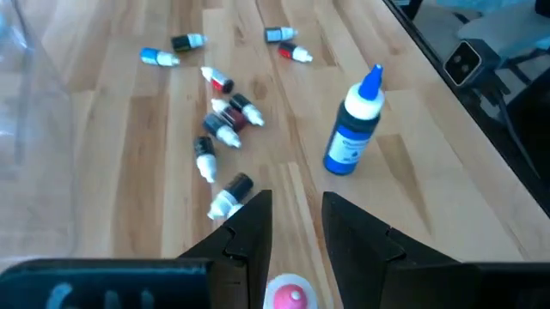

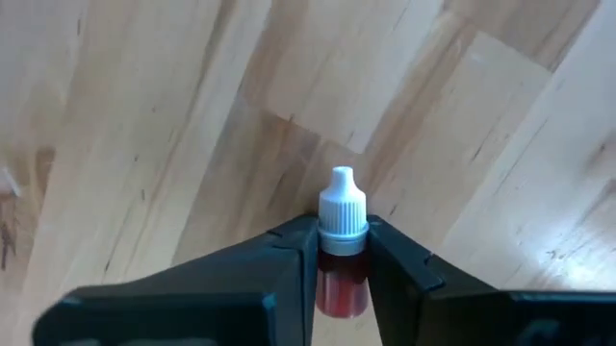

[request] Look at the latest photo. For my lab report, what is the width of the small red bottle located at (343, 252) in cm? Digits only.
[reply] 1.3
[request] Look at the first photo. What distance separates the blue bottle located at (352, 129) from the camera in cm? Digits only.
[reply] 22.6
